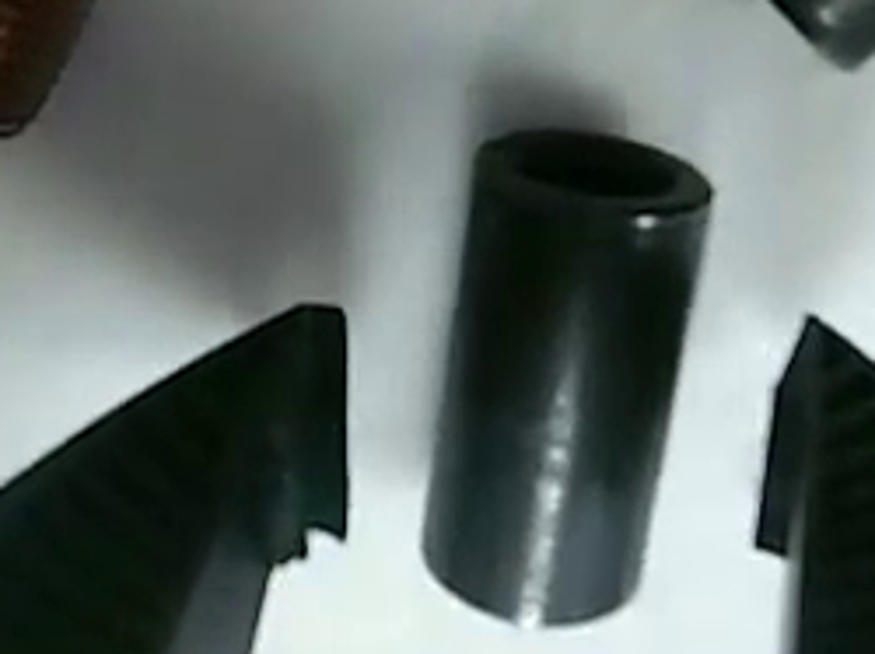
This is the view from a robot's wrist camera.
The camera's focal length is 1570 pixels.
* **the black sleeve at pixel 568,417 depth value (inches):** 4.5
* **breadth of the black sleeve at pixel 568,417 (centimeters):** 1.7
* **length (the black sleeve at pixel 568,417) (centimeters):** 3.8
